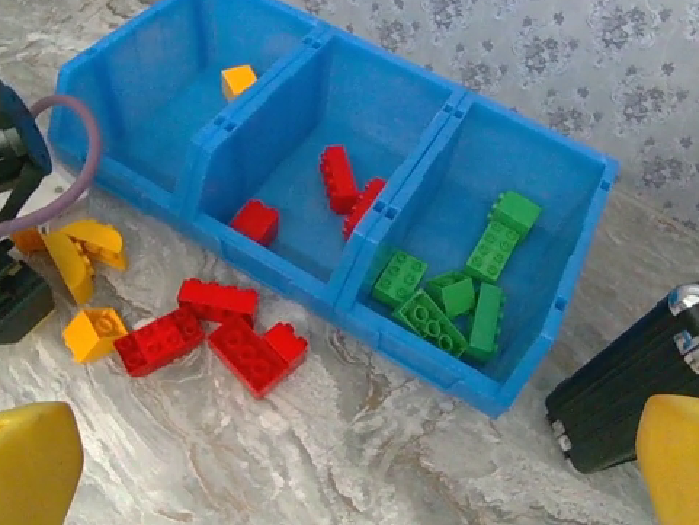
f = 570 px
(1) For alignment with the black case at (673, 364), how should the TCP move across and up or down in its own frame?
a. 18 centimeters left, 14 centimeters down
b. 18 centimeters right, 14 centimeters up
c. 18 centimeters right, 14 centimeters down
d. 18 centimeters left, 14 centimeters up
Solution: c.
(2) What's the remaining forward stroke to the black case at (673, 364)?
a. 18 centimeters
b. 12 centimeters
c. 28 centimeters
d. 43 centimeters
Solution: a.
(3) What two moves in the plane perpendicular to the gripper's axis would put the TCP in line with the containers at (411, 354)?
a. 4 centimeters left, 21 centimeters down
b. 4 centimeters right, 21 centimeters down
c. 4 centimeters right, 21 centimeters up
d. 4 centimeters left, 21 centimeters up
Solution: b.
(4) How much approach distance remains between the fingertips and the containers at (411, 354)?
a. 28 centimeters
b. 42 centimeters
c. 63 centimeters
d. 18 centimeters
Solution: a.
